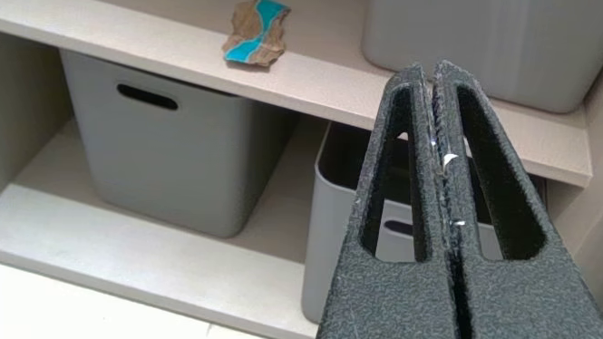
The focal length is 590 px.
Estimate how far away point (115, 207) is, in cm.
91.3
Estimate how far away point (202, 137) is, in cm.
75.6
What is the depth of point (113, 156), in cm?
82.9
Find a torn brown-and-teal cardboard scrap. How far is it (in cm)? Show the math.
Location: (257, 33)
Endpoints: (231, 30), (284, 36)
Size in the image = √((284 - 231)² + (36 - 30)²) = 53 px
True size ≈ 5.4 cm
Depth = focal length × true size / size in the image = 590 × 5.4 / 53 = 60.1 cm
